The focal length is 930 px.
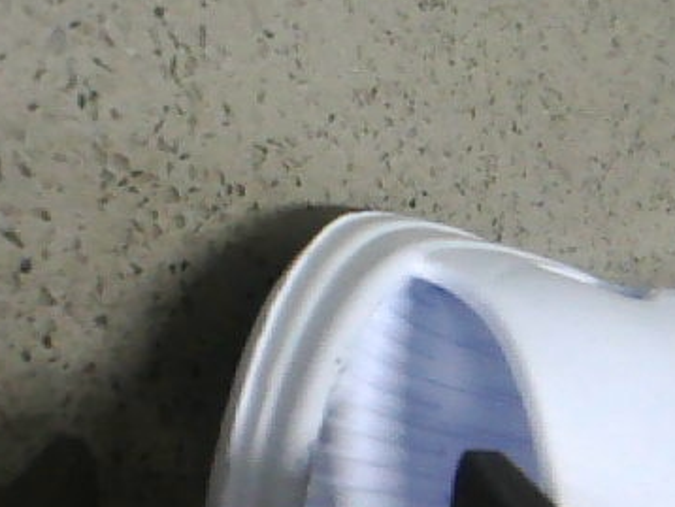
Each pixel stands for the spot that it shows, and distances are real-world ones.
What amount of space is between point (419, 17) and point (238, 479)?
0.404 ft

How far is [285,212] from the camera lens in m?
0.165

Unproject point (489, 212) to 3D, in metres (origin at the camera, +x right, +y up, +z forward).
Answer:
(0.034, 0.009, 0.213)

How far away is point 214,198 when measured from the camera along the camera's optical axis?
15.2 centimetres

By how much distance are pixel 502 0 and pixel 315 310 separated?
5.05 inches

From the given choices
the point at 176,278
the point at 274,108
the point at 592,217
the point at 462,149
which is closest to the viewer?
the point at 176,278

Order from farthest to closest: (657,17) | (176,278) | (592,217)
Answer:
(657,17), (592,217), (176,278)

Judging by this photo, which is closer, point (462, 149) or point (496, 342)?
point (496, 342)

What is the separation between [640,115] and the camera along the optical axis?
0.913 ft

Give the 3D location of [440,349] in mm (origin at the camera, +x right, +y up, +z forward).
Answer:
(16, -15, 148)

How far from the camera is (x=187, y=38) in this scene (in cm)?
15.3

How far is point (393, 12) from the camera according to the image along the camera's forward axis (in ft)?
0.644

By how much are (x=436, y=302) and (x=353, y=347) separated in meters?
0.020

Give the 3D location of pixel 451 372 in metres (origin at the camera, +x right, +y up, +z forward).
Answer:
(0.018, -0.019, 0.147)

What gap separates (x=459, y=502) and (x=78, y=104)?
78 mm

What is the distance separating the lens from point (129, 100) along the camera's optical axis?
5.62 inches

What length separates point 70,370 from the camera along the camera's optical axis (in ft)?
0.421

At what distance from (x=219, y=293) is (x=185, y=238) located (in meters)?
0.011

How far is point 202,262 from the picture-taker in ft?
0.489

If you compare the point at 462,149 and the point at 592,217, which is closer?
the point at 462,149

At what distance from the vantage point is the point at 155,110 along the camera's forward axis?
5.75 inches
